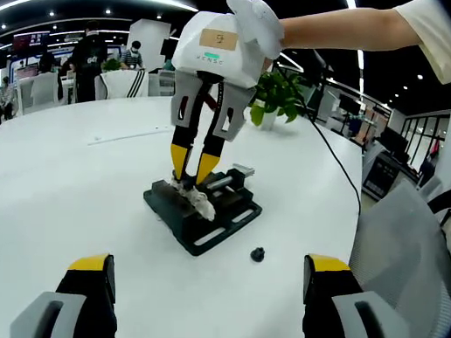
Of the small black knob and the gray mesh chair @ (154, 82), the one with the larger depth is the gray mesh chair.
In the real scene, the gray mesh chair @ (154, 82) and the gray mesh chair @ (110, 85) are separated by 30.9 cm, point to point.
